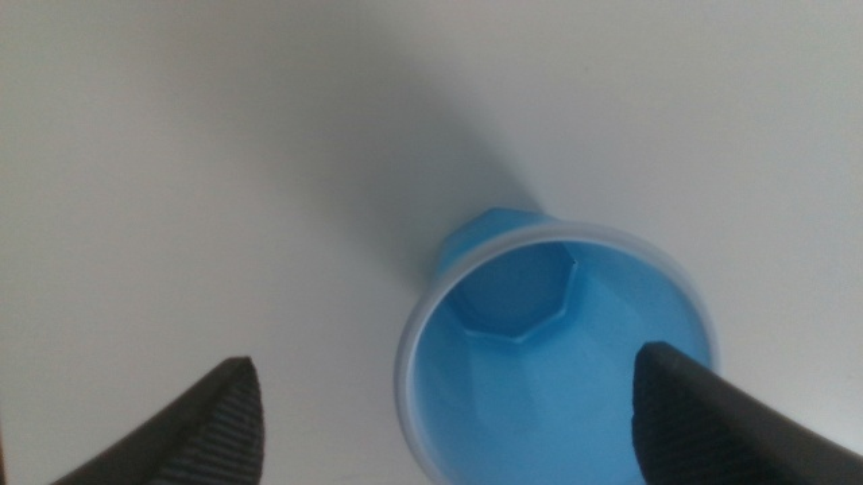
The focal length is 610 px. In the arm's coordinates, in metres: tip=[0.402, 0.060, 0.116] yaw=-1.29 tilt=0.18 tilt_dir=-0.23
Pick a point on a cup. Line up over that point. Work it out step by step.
Cup: pixel (556, 291)
Where the gripper would land: (420, 276)
Gap right in the image ≈ 0.048 m
Gap up in the image ≈ -0.008 m
Image right, in the arm's axes = (cos(yaw), sin(yaw)) = (cos(-1.29), sin(-1.29)) = (0.277, -0.961)
Image up, in the arm's axes = (-sin(yaw), cos(yaw)) = (0.961, 0.277)
Move = gap right × image right + gap up × image up = 0.048 × (0.277, -0.961) + (-0.008) × (0.961, 0.277) = (0.006, -0.048) m
Target = tip + move = (0.402, 0.060) + (0.006, -0.048) = (0.408, 0.012) m
Length of the move = √(0.006² + (-0.048)²) = 0.048 m
Lined up before moving (within 0.02 m)? 0.048 ≥ 0.02, so no
